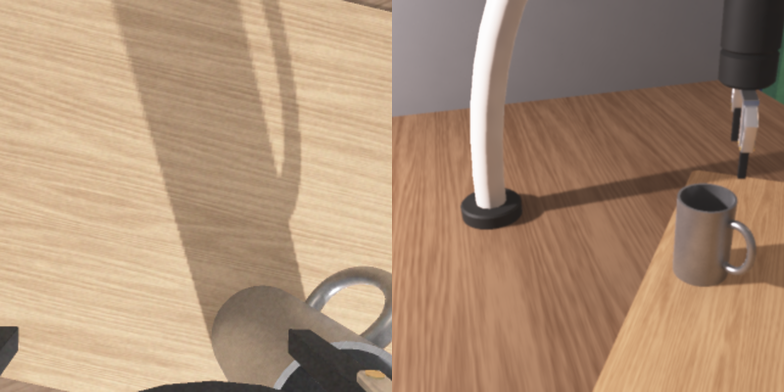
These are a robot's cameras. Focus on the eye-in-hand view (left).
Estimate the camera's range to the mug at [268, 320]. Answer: 8.1 inches.
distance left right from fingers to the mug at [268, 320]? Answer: 2.4 inches right.
